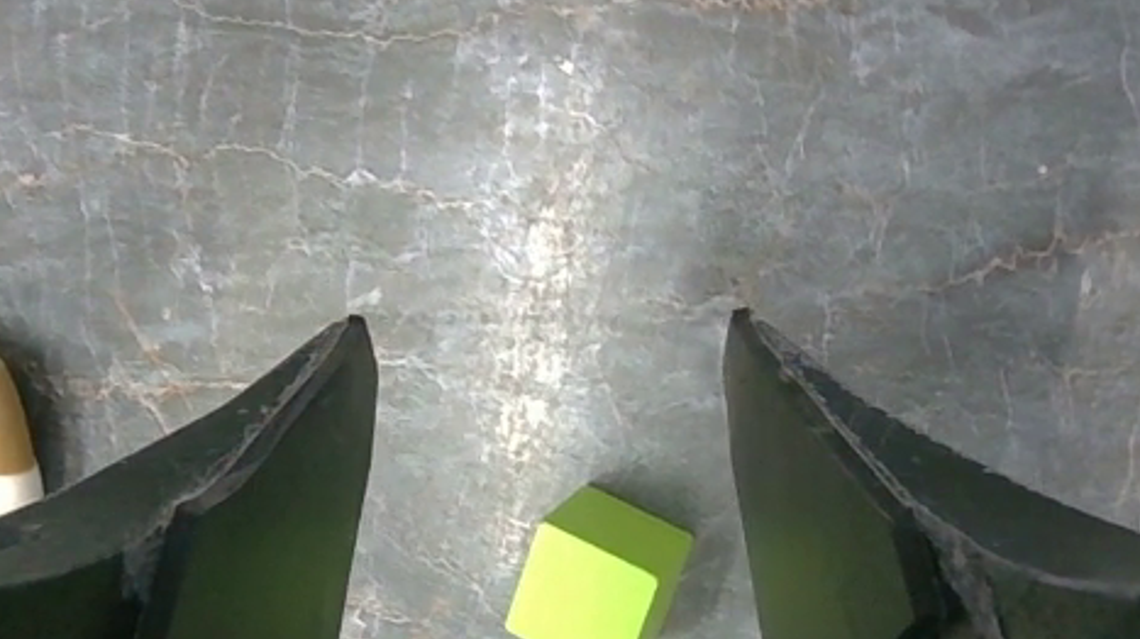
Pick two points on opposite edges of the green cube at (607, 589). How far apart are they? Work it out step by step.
Real size ≈ 2.8 cm
Edges: (530, 551), (666, 618)
Apparent size = √((666 − 530)² + (618 − 551)²) = 152 px
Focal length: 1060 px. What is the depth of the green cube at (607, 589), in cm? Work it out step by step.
Distance from the camera = focal length × real size ÷ apparent size = 1060 × 2.8 ÷ 152 = 19.5 cm
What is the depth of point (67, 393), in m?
0.274
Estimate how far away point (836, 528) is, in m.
0.091
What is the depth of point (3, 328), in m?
0.281
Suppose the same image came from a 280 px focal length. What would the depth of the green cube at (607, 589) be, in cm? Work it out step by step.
Distance from the camera = focal length × real size ÷ apparent size = 280 × 2.8 ÷ 152 = 5.2 cm
